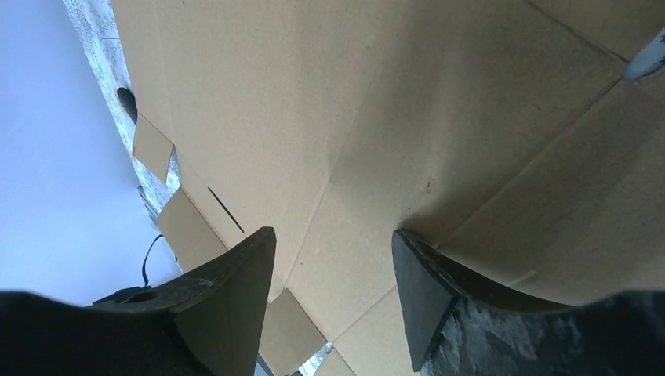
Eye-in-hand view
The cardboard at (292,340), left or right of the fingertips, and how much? 4 cm left
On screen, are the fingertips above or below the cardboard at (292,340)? above
